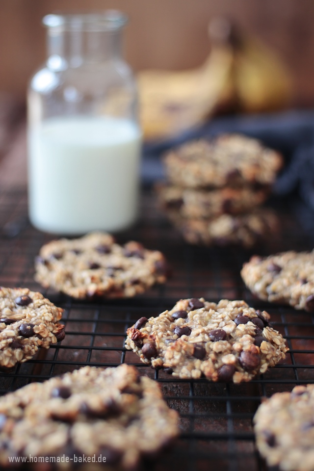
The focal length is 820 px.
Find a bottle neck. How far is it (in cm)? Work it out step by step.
Pixel: (82, 47)
Endpoints: (48, 49), (120, 43)
Span in the image = √((120 − 48)² + (49 − 43)²) = 72 px
True span ≈ 4.8 cm
Depth = focal length × true span ÷ span in the image = 820 × 4.8 ÷ 72 = 54.7 cm
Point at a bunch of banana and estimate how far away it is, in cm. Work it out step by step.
Pixel: (214, 84)
Endpoints: (140, 111), (278, 61)
Span in the image = √((278 − 140)² + (111 − 61)²) = 147 px
True span ≈ 12.7 cm
Depth = focal length × true span ÷ span in the image = 820 × 12.7 ÷ 147 = 70.8 cm
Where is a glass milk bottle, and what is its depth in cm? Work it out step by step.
Pixel: (84, 128)
Endpoints: (82, 232), (86, 14)
Span in the image = √((86 − 82)² + (232 − 14)²) = 218 px
True span ≈ 14.6 cm
Depth = focal length × true span ÷ span in the image = 820 × 14.6 ÷ 218 = 54.9 cm
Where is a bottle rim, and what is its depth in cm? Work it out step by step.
Pixel: (86, 21)
Endpoints: (43, 21), (127, 20)
Span in the image = √((127 − 43)² + (21 − 20)²) = 84 px
True span ≈ 5.4 cm
Depth = focal length × true span ÷ span in the image = 820 × 5.4 ÷ 84 = 52.7 cm
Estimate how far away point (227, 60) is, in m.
0.69
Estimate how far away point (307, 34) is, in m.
0.87
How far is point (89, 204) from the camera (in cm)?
54.4
